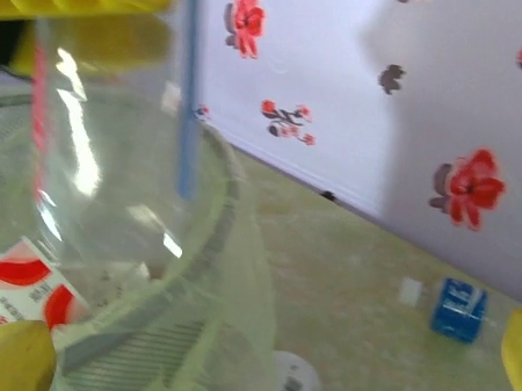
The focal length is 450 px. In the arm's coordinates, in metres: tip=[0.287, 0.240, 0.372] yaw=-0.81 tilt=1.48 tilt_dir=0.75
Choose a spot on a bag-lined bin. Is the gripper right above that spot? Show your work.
Bag-lined bin: pixel (205, 254)
Where the gripper would land: below the picture
Gap right in the picture ~ -0.028 m
Gap up in the picture ~ 0.105 m
Picture right, in the arm's axes = (cos(yaw), sin(yaw)) = (cos(-0.81), sin(-0.81)) = (0.689, -0.724)
Picture up, in the arm's axes = (-sin(yaw), cos(yaw)) = (0.724, 0.689)
Move = gap right * picture right + gap up * picture up = -0.028 * (0.689, -0.724) + 0.105 * (0.724, 0.689) = (0.057, 0.093) m
New position = tip + move = (0.287, 0.240) + (0.057, 0.093) = (0.344, 0.333) m
Length of the move = sqrt(0.057**2 + 0.093**2) = 0.109 m
Lined up (within 0.02 m)? 0.109 >= 0.02, so no
